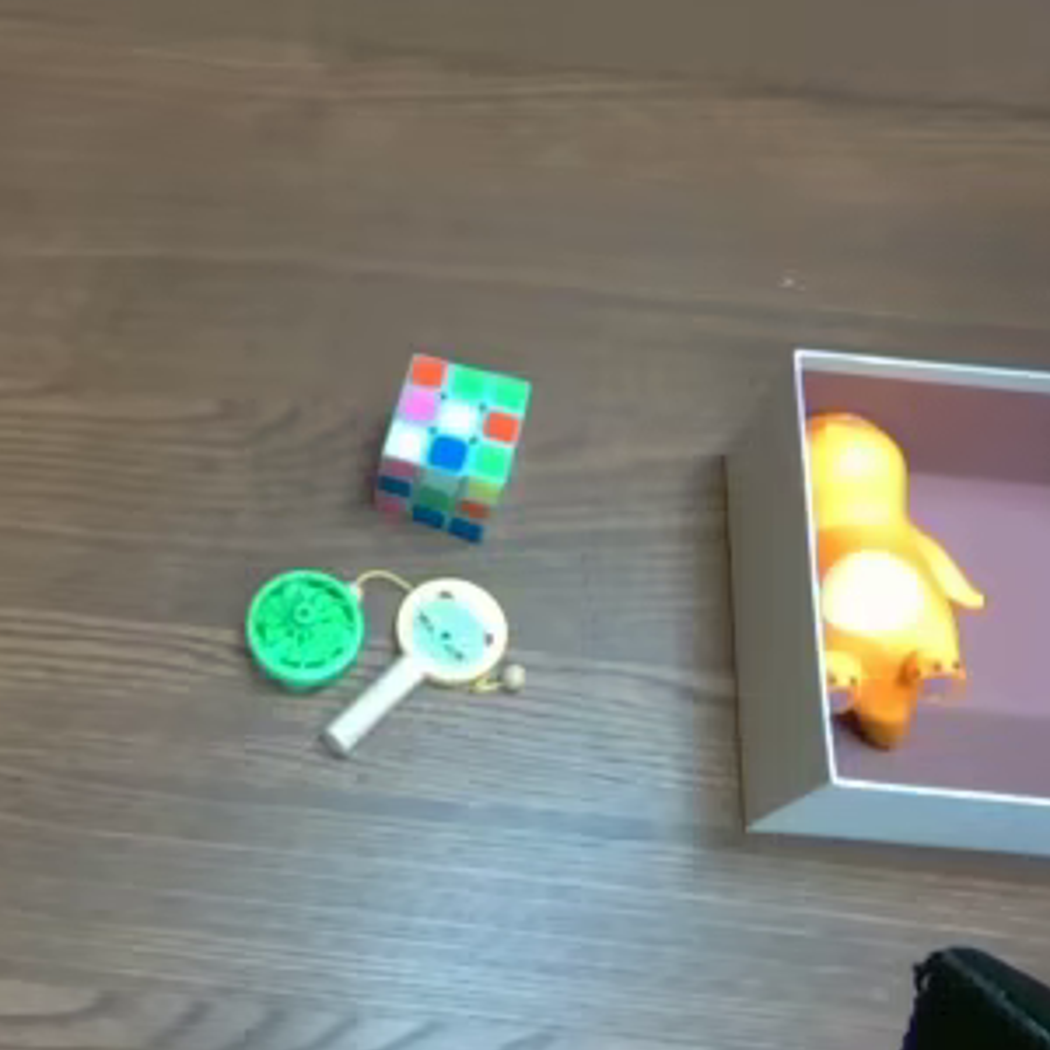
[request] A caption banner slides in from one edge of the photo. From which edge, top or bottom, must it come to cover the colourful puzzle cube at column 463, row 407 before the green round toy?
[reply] top
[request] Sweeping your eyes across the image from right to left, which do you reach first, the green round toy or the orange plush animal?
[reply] the orange plush animal
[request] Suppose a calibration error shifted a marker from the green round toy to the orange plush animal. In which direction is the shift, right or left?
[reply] right
